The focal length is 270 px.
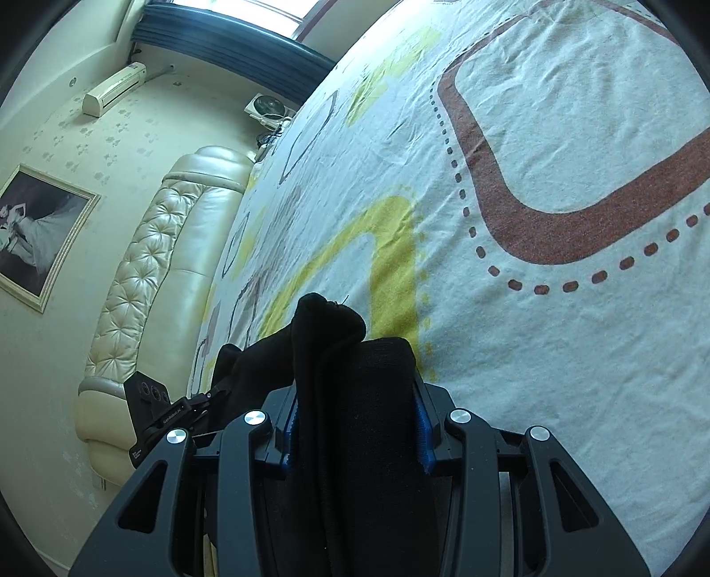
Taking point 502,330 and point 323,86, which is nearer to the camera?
point 502,330

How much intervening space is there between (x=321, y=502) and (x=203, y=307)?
1233 mm

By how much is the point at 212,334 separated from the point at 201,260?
563 mm

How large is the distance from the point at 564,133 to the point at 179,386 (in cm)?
126.4

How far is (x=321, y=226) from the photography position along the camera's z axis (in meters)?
0.29

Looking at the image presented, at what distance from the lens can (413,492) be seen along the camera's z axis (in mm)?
77

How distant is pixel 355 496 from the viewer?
0.08 metres

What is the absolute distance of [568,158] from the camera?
0.09 meters

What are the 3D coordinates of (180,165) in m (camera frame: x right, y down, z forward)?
(-1.145, -0.841, 1.339)

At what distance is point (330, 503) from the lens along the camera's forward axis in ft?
0.27

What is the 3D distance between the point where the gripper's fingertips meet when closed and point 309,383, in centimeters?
3.8

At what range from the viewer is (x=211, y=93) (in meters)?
1.96

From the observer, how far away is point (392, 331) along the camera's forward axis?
0.499 ft

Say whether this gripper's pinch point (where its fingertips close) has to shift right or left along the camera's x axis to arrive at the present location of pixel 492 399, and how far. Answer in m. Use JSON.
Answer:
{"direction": "right", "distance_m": 0.051}

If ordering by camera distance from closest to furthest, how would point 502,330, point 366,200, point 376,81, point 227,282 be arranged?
point 502,330
point 366,200
point 376,81
point 227,282

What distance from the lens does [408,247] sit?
0.16 m

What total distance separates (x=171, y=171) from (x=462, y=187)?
1.88 meters

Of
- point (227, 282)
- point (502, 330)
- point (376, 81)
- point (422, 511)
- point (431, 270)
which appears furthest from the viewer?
point (227, 282)

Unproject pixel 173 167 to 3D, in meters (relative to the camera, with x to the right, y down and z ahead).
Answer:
(-1.211, -0.843, 1.342)

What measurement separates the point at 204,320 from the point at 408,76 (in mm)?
1155

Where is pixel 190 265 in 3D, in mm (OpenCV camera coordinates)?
(-821, -148, 1149)

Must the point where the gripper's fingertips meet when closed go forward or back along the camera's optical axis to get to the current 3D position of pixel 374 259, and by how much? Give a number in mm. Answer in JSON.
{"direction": "forward", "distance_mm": 60}

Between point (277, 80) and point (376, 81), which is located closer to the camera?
point (376, 81)

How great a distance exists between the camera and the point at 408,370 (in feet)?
0.33

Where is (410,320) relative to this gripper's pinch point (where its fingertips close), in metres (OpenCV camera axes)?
(0.027, -0.023, 0.014)

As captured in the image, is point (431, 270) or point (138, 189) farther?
point (138, 189)

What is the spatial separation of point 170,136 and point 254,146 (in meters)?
0.79
